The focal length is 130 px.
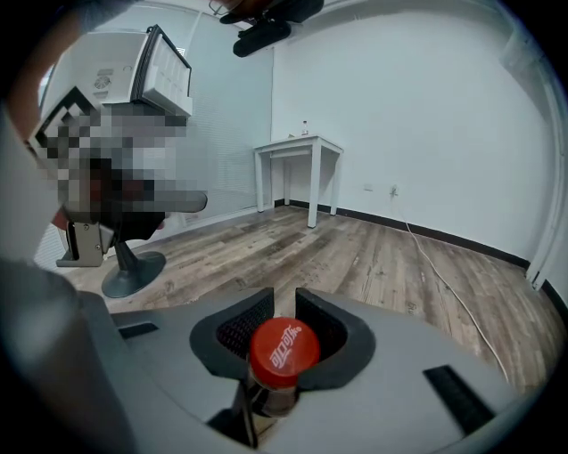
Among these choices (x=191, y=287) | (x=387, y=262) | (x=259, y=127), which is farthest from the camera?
(x=259, y=127)

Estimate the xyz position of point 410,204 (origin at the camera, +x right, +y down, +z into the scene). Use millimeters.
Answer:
(1213, -206, 985)

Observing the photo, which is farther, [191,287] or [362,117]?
[362,117]

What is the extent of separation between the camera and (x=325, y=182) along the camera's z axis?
4.986 feet

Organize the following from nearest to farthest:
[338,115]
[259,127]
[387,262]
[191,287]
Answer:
[191,287] → [387,262] → [338,115] → [259,127]

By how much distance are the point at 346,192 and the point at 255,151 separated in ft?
3.68

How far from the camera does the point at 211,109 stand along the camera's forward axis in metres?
0.89

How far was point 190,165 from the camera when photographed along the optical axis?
37.78 inches

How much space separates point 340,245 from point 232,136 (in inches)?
55.37

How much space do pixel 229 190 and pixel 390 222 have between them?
1.71 meters

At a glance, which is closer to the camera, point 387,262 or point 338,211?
point 387,262

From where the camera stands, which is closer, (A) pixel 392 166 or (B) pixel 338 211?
(A) pixel 392 166

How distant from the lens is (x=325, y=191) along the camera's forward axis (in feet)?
5.15

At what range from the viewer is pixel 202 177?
108.1cm

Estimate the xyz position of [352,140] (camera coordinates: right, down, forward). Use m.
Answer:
(0.717, -0.903, 1.151)

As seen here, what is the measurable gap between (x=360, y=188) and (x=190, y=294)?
1609mm

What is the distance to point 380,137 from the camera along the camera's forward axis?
0.97 m

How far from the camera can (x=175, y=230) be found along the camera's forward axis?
3.237ft

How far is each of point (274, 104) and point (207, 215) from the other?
1.56 meters

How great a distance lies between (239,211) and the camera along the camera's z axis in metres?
1.49

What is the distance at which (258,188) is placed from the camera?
5.076 feet

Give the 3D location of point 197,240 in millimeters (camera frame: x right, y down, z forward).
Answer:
(-642, 107, 900)

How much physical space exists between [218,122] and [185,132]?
32.8cm
